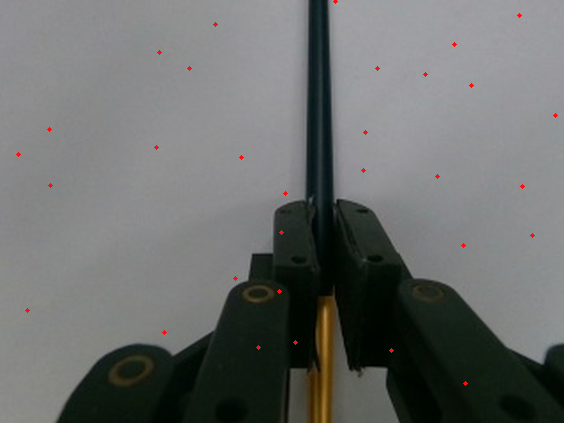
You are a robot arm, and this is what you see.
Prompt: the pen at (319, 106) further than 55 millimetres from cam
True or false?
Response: True.

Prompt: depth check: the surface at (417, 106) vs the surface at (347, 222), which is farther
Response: The surface at (417, 106).

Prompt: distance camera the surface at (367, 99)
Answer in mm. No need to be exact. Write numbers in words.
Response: One hundred eleven millimetres.

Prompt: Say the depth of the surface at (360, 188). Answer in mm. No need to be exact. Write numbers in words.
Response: One hundred seven millimetres.

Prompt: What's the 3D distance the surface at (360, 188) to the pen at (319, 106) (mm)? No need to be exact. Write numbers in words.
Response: Twenty-six millimetres.

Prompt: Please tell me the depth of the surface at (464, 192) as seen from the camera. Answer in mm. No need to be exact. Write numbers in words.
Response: One hundred eight millimetres.

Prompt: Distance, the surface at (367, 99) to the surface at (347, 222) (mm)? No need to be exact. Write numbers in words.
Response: Forty-five millimetres.

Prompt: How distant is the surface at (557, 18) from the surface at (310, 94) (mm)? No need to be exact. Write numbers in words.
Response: Seventy-seven millimetres.

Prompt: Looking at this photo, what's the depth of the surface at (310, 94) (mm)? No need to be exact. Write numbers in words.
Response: One hundred eleven millimetres.

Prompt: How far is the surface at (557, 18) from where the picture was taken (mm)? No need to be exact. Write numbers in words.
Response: One hundred thirteen millimetres.

